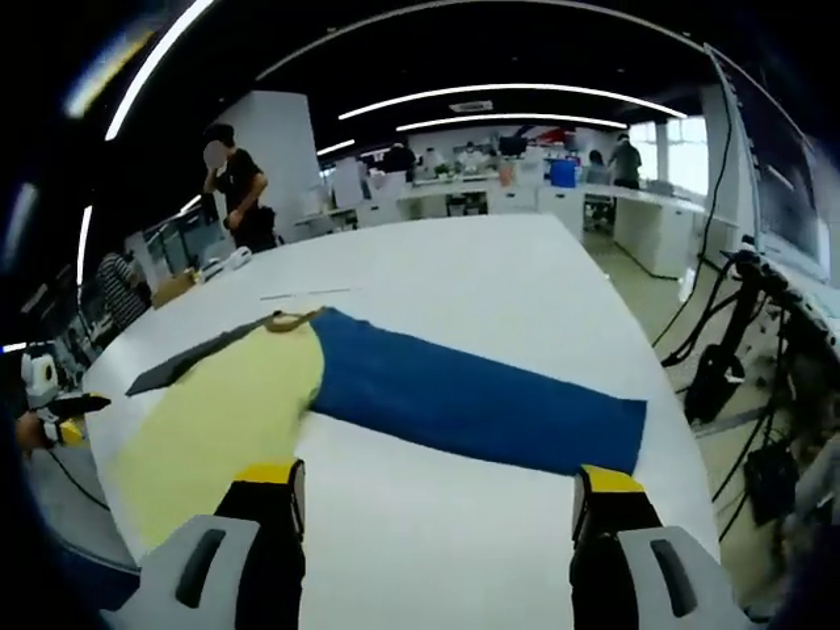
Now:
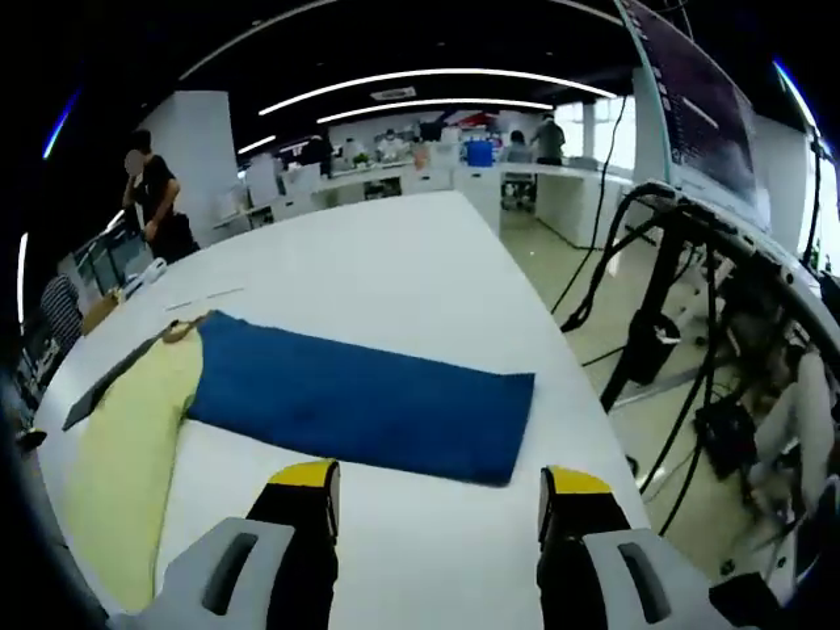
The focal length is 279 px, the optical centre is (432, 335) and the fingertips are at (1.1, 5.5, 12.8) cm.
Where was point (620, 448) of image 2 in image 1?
[707, 481]
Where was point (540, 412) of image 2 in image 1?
[649, 434]
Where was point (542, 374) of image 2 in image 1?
[650, 402]
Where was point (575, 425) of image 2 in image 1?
[674, 453]
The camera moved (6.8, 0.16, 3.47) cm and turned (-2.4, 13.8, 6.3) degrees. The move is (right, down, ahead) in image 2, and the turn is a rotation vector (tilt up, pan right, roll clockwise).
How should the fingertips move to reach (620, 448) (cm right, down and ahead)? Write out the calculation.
Same point in image 1: (707, 481)
Lens distortion: too large to triangulate
Estimated depth: about 14.7 cm
Right of the camera: about 12.8 cm
Down from the camera: about 7.7 cm
Offset = (right, down, depth) - fingertips = (12.8, 7.7, 14.7) - (1.1, 5.5, 12.8) = (11.7, 2.2, 1.9) cm
Would closing now pinch that exact spot? no
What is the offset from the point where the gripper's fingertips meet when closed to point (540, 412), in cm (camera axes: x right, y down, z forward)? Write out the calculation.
Same point in image 1: (649, 434)
Lens distortion: too large to triangulate
Estimated depth: about 17.9 cm
Right of the camera: about 7.5 cm
Down from the camera: about 5.4 cm
Offset = (right, down, depth) - fingertips = (7.5, 5.4, 17.9) - (1.1, 5.5, 12.8) = (6.4, -0.1, 5.1) cm
Would closing now pinch that exact spot? no
